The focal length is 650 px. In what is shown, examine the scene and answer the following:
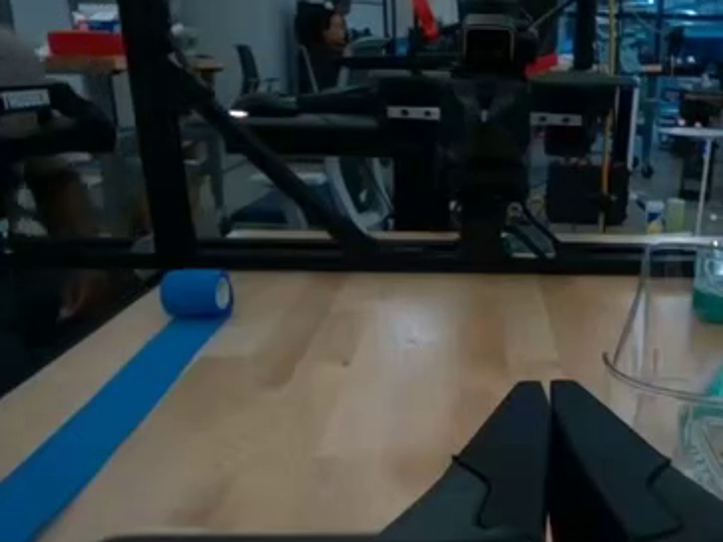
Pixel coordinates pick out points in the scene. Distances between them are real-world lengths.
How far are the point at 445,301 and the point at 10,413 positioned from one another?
377mm

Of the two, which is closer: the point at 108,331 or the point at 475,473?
the point at 475,473

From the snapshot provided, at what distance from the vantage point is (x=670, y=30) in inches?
198.17

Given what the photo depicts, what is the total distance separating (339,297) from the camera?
2.269ft

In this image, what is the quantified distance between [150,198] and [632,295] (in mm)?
552

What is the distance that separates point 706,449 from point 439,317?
309 millimetres

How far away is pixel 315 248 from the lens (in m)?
0.82

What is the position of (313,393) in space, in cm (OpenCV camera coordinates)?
(-3.4, 9.2, 49.5)

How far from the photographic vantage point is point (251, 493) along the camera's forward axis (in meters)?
0.39

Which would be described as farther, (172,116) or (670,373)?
(172,116)

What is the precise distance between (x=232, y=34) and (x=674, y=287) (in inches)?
212.28

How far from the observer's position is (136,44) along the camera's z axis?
73.7 centimetres

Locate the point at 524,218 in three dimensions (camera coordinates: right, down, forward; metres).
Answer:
(0.197, -0.063, 0.758)

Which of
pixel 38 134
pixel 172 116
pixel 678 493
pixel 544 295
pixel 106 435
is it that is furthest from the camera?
pixel 38 134

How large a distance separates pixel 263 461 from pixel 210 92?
47.2cm

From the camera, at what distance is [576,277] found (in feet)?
2.37

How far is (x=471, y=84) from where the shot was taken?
1.876ft

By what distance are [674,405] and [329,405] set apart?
25.3 cm

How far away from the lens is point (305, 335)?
599 mm

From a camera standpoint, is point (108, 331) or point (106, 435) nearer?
point (106, 435)

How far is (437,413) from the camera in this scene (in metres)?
0.46

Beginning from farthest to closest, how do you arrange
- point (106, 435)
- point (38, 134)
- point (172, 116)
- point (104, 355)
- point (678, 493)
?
point (38, 134) → point (172, 116) → point (104, 355) → point (106, 435) → point (678, 493)

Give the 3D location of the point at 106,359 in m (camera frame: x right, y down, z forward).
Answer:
(-0.208, 0.075, 0.578)
